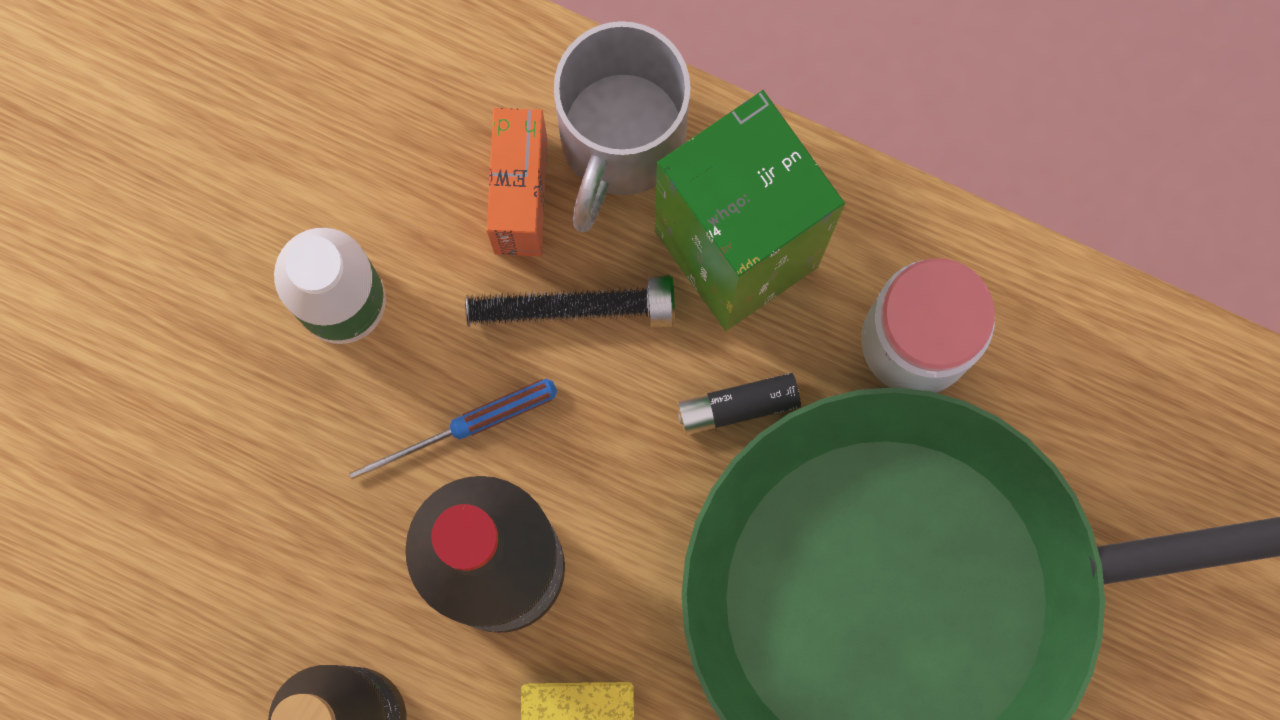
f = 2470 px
range to the bottle at x=330, y=285 (feet):
4
range to the bolt at x=578, y=305 (feet):
5
range to pixel x=737, y=171 (feet):
4
range to the box at x=517, y=182 (feet):
5
range to the screwdriver at x=478, y=419 (feet):
5
range to pixel x=356, y=274 (feet):
4
